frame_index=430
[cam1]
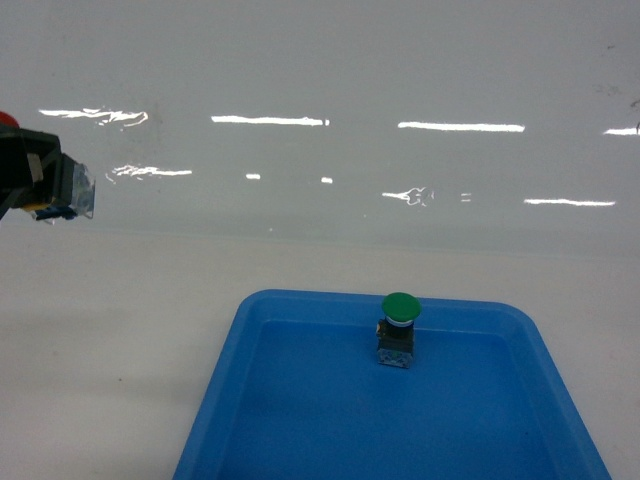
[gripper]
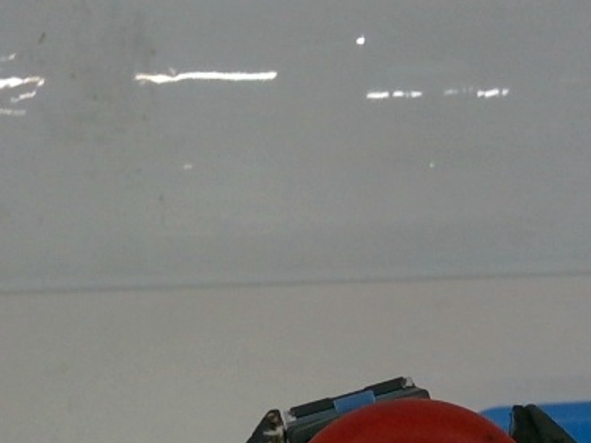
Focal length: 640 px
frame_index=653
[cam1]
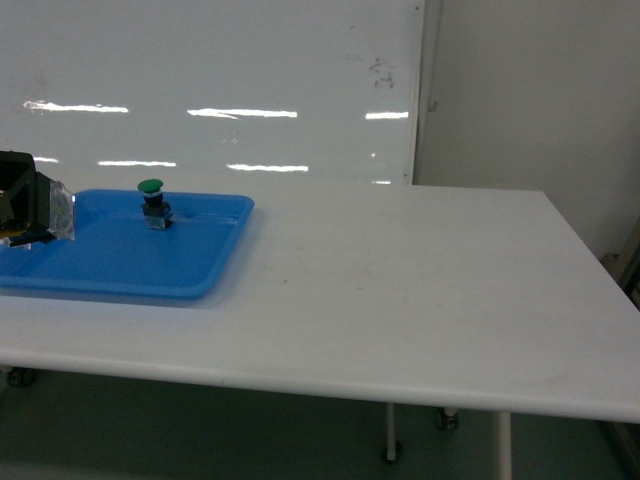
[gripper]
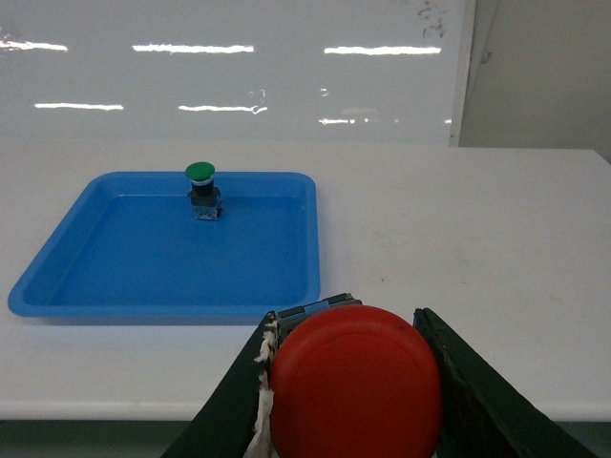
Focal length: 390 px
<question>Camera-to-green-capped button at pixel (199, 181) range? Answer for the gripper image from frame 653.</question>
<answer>47.9 cm.</answer>
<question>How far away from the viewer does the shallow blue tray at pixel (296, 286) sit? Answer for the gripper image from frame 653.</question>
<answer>44.0 cm.</answer>
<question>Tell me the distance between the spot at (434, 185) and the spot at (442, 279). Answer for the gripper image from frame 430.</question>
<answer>7.7 cm.</answer>
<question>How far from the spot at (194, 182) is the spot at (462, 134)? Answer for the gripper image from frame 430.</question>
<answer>20.8 cm.</answer>
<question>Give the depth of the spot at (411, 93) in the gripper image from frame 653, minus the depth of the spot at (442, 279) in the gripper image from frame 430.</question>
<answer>18.3 cm.</answer>
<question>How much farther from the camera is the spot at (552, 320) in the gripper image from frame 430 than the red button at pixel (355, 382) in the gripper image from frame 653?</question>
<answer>39.2 cm.</answer>
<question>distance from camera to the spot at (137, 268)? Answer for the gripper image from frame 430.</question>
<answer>52.5 cm.</answer>
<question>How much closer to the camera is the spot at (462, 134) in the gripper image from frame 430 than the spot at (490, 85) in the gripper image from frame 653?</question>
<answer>24.7 cm.</answer>
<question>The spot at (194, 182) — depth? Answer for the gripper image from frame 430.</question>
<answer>50.4 cm.</answer>
